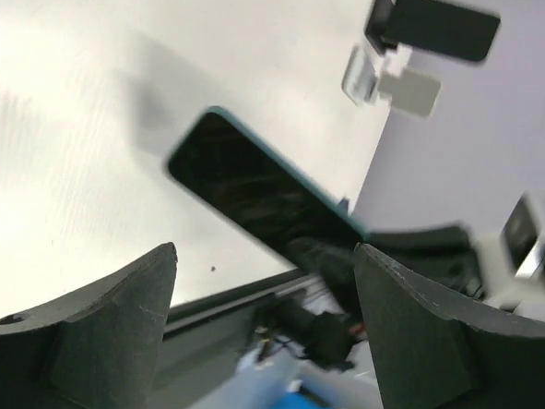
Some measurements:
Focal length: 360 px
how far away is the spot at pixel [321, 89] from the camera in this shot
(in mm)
~486 mm
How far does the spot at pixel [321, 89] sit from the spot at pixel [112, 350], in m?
~0.453 m
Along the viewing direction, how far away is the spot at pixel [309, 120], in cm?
~48.7 cm
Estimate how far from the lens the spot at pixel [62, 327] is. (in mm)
~68 mm
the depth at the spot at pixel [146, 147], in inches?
~10.6 in
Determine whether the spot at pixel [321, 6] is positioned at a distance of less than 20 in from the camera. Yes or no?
yes
